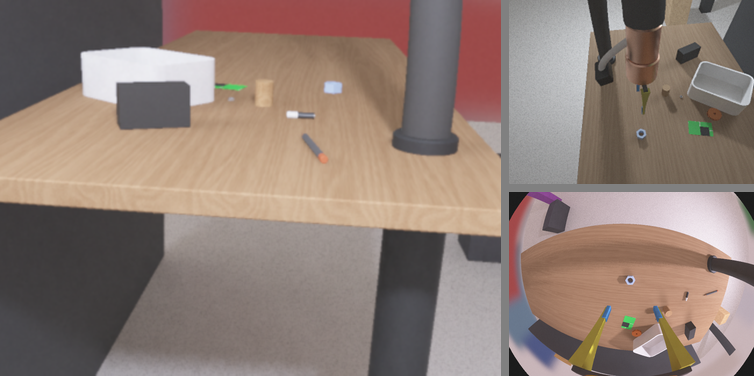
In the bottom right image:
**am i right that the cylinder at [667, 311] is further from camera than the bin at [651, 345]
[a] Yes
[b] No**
b

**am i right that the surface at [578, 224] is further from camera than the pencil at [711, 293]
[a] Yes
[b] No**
a

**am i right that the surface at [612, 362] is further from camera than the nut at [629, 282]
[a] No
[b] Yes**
b

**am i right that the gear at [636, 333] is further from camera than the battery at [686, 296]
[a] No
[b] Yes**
b

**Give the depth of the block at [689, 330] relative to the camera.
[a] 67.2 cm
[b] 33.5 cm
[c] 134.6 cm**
b

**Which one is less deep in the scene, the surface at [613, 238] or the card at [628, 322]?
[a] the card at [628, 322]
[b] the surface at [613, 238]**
b

